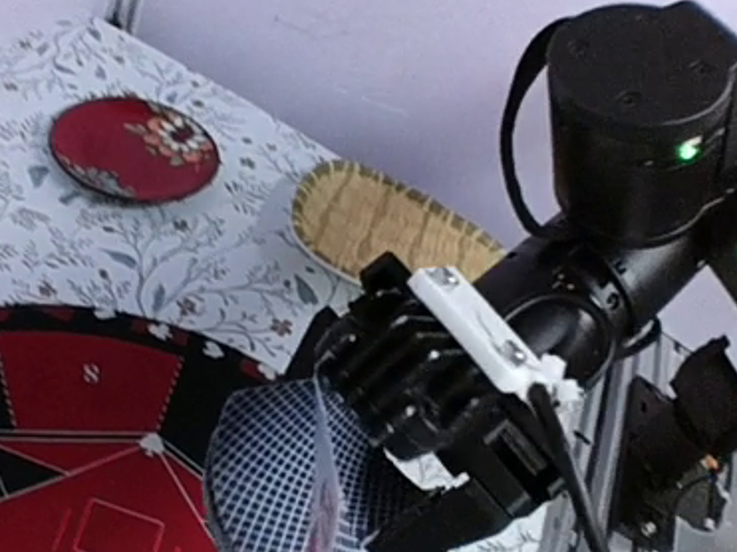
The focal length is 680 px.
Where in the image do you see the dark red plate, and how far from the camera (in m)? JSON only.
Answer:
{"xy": [136, 145], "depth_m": 0.593}

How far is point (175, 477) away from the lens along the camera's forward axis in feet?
1.290

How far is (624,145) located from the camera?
0.179 m

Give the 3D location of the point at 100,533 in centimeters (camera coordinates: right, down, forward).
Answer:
(-15.1, 14.8, 34.8)

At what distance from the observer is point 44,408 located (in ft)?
1.267

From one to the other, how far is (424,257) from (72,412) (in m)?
0.361

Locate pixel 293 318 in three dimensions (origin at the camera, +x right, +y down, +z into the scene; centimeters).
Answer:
(-6.0, 3.4, 53.5)

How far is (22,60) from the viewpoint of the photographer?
0.630 meters

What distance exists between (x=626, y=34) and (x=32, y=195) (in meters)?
0.476

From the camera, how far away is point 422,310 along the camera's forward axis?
154 mm

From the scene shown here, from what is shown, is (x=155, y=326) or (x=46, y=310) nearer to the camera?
(x=46, y=310)

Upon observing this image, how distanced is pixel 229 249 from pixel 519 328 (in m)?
0.379

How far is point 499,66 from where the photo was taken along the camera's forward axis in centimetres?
67.9

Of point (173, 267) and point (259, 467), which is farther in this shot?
point (173, 267)

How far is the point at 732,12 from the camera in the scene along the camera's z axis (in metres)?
0.561

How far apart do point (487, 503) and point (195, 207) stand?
0.443 m

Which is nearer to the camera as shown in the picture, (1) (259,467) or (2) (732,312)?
(1) (259,467)

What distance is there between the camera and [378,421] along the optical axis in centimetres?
14.0
